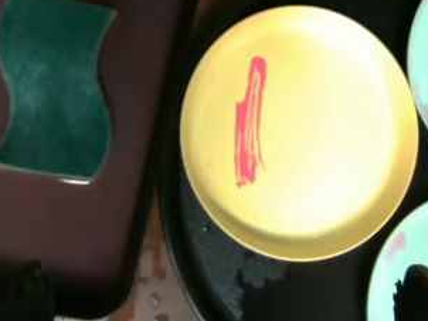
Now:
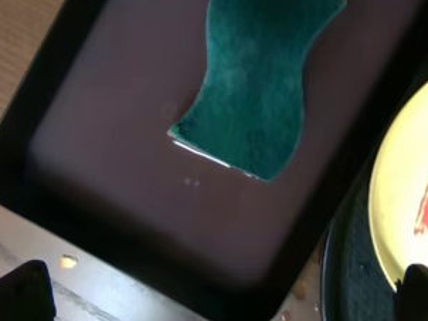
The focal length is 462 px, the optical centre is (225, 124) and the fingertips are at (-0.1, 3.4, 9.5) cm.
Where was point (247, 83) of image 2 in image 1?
[47, 99]
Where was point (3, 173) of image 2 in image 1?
out of view
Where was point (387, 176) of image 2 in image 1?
[199, 145]
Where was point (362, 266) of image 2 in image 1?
[204, 228]
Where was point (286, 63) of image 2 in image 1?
[78, 73]
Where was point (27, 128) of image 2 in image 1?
out of view
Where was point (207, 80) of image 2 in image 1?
[13, 107]
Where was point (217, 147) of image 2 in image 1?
[36, 161]
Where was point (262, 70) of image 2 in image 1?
[57, 85]
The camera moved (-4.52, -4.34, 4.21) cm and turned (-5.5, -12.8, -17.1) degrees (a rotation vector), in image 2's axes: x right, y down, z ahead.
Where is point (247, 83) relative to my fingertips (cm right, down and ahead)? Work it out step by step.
Same point in image 1: (47, 99)
Lens distortion: small
With the camera's turn undone = (47, 99) rotated by (5.5, 12.8, 17.1) degrees = (176, 23)
Shift in x = 176 − 247 = -71 px
Pixels from centre = 176 − 225 = -49 px
Depth = (focal length × move right − pixels from centre × move ahead) / shift = (462 × (-4.52) − (-49) × 4.21) / (-71) = (-2088.24 − (-206.29)) / (-71) = -1881.95 / (-71) = 26.5 cm
Right of the camera = (x − centre x) × depth / focal length = (247 − 225) × 26.5 / 462 = 1.3 cm
Down from the camera = (y − centre y) × depth / focal length = (83 − 124) × 26.5 / 462 = -2.4 cm
From the fingertips = (right, down, depth) − fingertips = (1.3, -2.4, 26.5) − (-0.1, 3.4, 9.5) = (1.4, -5.8, 17.0) cm
If I closed now, would that point be between the fingertips? no
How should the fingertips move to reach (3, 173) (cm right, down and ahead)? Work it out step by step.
Same point in image 1: out of view, so can't triangulate
Depth ≈ 26.9 cm
Right of the camera = (x − centre x) × depth / focal length = (3 − 225) × 26.9 / 462 = -12.9 cm
Down from the camera = (y − centre y) × depth / focal length = (173 − 124) × 26.9 / 462 = 2.9 cm
From the fingertips = (right, down, depth) − fingertips = (-12.9, 2.9, 26.9) − (-0.1, 3.4, 9.5) = (-12.8, -0.5, 17.4) cm
If I closed now, would that point be between the fingertips? no
